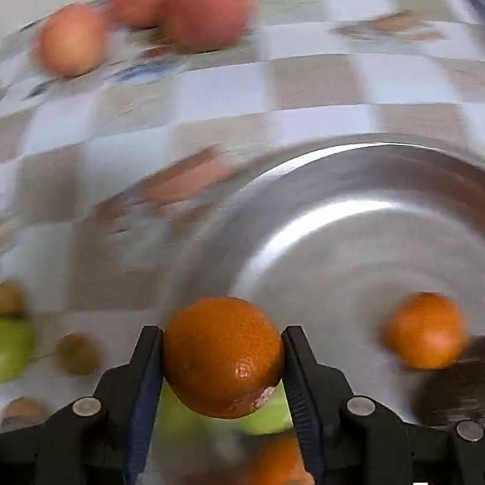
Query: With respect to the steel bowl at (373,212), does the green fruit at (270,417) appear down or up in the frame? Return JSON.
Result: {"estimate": "down"}
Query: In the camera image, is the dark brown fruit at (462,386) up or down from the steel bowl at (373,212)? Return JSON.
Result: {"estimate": "down"}
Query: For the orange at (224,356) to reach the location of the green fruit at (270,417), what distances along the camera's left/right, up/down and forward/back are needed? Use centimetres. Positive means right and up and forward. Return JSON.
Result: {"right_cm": 2.0, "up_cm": -4.1, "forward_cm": 4.3}
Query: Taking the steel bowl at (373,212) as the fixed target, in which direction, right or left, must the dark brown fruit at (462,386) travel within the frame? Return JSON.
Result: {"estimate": "left"}
